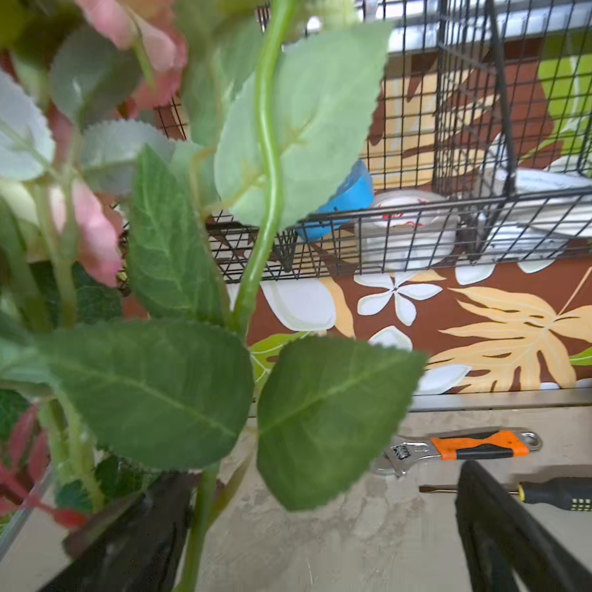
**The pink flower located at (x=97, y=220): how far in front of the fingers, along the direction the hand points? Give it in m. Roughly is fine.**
Close to 0.02 m.

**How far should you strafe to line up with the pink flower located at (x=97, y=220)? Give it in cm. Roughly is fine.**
About 6 cm left, I think.

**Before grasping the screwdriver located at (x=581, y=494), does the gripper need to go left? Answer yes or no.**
no

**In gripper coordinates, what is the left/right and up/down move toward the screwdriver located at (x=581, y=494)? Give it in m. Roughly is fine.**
The gripper should go 0.24 m right and 0.21 m down.

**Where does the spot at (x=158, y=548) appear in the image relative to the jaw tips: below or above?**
The spot at (x=158, y=548) appears below the jaw tips in the image.

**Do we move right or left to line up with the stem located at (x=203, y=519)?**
Left, judging by the image.

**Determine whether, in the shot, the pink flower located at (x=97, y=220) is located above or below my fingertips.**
In the shot, the pink flower located at (x=97, y=220) is above the fingertips.

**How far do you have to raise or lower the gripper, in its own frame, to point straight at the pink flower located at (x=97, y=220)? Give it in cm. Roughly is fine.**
The up/down move of the end effector in its own frame that lines it up with the pink flower located at (x=97, y=220) is 7 cm up.

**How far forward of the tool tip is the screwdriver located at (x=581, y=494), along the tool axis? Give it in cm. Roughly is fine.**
The screwdriver located at (x=581, y=494) is 14 cm ahead.

